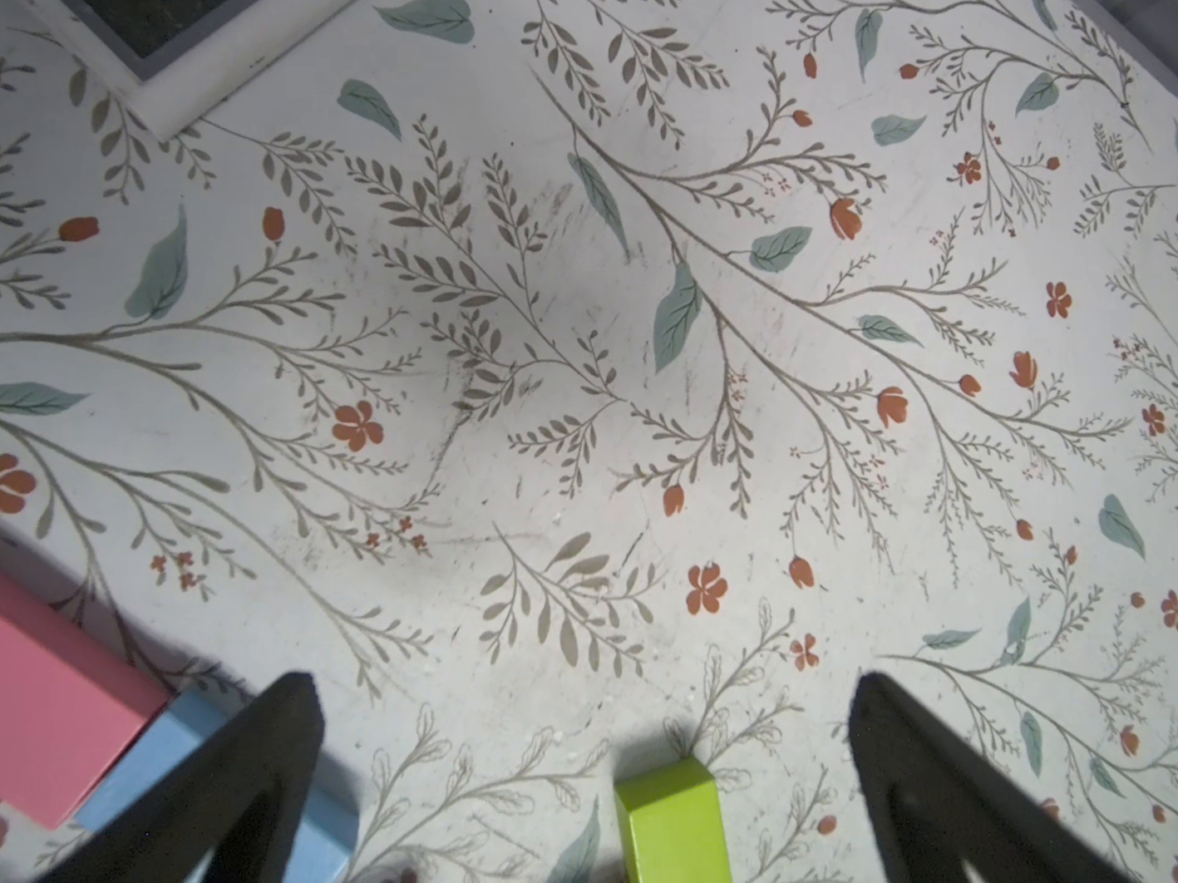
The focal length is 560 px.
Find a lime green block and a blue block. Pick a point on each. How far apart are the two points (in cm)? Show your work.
Lime green block: at (668, 805), depth ≈ 17.0 cm
Blue block: at (325, 839), depth ≈ 14.6 cm
Difference in the image plane ≈ 9.4 cm
Depth difference = 17.0 - 14.6 = 2.4 cm
Total distance = sqrt(difference in the image plane^2 + depth difference^2) = sqrt(9.4^2 + 2.4^2) = 9.7 cm
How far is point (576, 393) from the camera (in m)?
0.192
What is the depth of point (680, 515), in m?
0.197
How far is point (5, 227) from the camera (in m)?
0.155
